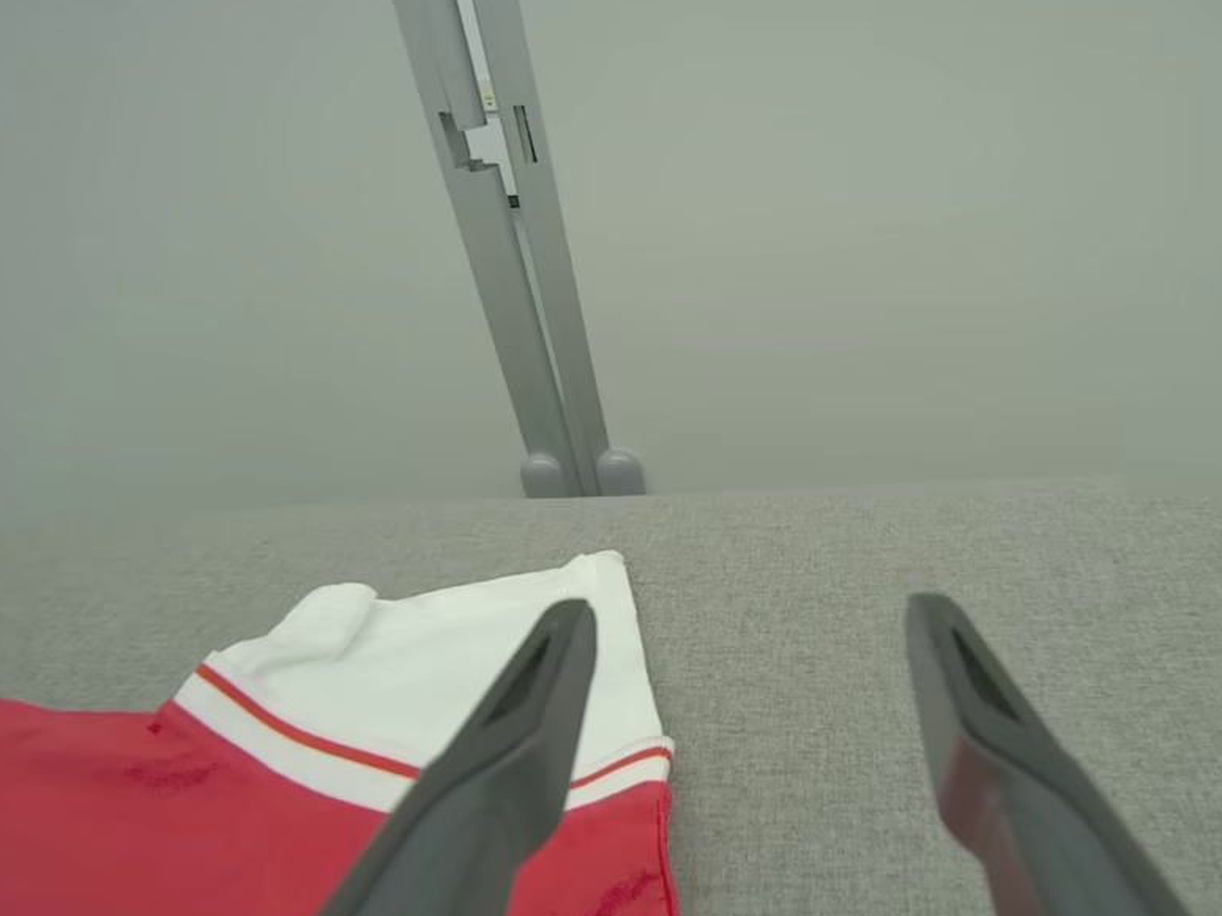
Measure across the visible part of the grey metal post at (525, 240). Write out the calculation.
Physical size: about 7.6 cm
Opposite edges: (467, 256), (563, 231)
Size in the image = sqrt((563 - 467)^2 + (256 - 231)^2) = 99 px
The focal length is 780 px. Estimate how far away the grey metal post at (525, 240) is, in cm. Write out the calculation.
Depth = focal length * physical size / size in the image = 780 * 7.6 / 99 = 59.9 cm
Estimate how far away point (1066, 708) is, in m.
0.226
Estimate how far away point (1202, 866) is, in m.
0.183
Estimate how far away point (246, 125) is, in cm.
53.9
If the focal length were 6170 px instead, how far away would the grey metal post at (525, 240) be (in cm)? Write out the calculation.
Depth = focal length * physical size / size in the image = 6170 * 7.6 / 99 = 473.7 cm
